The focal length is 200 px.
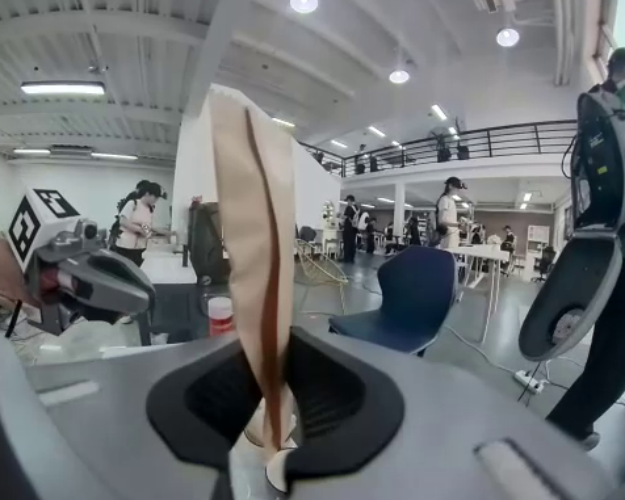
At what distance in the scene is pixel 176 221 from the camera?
236.3cm

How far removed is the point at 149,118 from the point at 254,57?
4008 millimetres

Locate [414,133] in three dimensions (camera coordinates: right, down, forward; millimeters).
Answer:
(3654, -3933, 5924)

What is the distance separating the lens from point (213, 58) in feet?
3.710

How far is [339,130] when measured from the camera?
21.287ft

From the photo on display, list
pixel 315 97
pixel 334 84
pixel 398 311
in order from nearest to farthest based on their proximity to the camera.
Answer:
pixel 398 311, pixel 334 84, pixel 315 97

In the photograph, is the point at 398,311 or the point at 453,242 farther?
the point at 453,242

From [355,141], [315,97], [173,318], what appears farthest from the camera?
[355,141]

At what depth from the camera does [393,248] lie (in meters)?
5.802

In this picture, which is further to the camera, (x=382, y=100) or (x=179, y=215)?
(x=382, y=100)

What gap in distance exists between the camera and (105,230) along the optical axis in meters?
3.386

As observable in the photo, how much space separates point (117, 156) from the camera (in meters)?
3.014

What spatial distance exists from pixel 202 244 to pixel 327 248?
10.905 feet

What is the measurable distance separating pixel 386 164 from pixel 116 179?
26.916 ft

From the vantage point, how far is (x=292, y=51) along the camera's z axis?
3.870 metres

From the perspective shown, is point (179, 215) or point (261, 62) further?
point (261, 62)

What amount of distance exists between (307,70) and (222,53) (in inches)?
199.55

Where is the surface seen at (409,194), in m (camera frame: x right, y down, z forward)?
(3.482, -1.897, 6.674)

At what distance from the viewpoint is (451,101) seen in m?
4.348

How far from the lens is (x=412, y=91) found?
4.752m

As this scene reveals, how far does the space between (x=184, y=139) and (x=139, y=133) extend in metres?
2.041

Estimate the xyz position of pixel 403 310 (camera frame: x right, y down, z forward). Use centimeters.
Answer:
(48.8, 32.4, 102.1)

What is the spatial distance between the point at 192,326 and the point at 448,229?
2.725 meters
